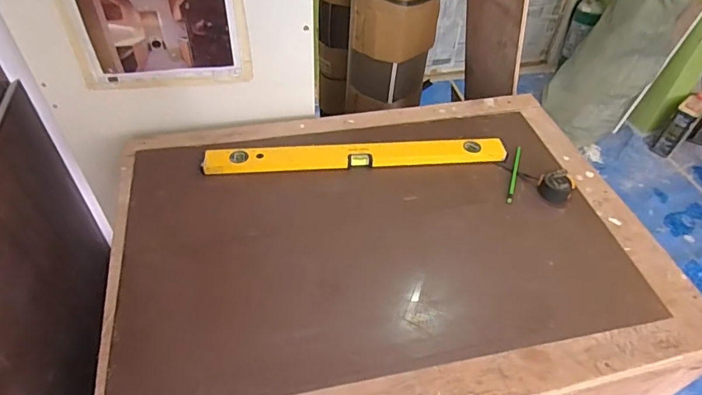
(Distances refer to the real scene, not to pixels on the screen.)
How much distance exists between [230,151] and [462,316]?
0.53 m

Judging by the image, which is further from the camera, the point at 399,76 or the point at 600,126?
the point at 600,126

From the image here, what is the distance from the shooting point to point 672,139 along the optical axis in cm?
216.9

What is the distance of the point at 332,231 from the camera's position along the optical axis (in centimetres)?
81.7

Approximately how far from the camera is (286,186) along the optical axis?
886 mm

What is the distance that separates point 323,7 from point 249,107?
30.84 inches

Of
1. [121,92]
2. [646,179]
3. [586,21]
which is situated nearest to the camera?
[121,92]

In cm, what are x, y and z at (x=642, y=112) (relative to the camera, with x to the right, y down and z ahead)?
(140.4, -41.0, 226.6)

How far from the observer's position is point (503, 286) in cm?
77.8

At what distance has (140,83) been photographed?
3.042 ft

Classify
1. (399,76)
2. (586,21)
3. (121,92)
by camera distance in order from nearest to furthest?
1. (121,92)
2. (399,76)
3. (586,21)

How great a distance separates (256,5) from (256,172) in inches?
12.11

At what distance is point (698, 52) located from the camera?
1.98m

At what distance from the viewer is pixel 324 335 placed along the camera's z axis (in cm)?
69.6

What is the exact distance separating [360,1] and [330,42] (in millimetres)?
416

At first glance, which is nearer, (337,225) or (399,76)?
(337,225)

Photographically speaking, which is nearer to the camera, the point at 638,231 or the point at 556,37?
the point at 638,231

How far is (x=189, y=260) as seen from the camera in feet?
2.50

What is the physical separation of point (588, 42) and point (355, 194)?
73.66 inches

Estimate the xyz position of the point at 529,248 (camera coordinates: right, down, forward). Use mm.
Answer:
(314, 90, 825)

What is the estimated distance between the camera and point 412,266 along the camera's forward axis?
2.599ft

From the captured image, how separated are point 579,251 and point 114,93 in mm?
927

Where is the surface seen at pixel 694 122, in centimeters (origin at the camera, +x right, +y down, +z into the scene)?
(153.4, -33.6, 210.0)
